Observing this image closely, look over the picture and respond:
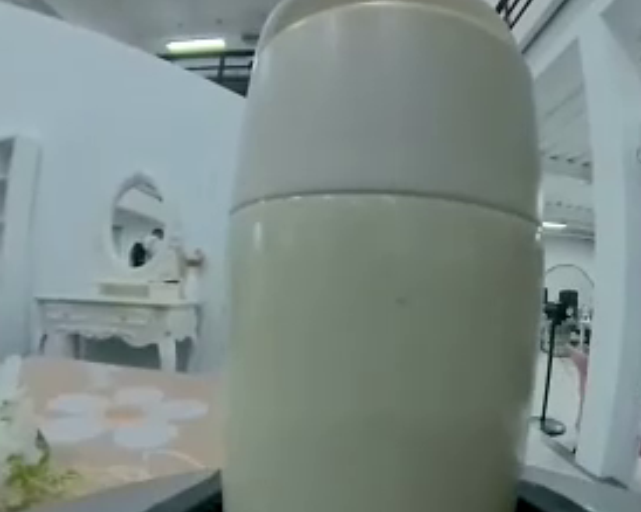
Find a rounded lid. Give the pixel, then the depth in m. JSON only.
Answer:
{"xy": [382, 85], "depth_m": 0.059}

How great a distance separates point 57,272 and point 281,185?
291.9 cm

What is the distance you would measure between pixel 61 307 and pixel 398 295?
243.1cm

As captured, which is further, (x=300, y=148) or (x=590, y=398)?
(x=590, y=398)

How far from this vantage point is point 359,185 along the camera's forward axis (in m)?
0.058

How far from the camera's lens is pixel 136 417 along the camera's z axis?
12.54 inches

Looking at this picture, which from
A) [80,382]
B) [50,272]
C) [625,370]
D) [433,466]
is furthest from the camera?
[50,272]

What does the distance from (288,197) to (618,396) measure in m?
1.827

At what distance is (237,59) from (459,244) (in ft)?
16.421

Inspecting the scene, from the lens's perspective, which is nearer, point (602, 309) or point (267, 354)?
point (267, 354)

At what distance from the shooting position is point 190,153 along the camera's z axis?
7.780 feet

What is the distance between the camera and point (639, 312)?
1.180 m

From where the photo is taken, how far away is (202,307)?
225.2cm

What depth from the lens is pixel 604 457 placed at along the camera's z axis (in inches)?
45.16

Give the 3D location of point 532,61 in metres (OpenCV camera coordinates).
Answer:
(1.428, -1.397, 2.076)

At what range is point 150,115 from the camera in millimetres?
2390

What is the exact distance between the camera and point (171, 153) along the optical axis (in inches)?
93.10

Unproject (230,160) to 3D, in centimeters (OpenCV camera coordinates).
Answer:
(-61.4, -65.6, 238.6)
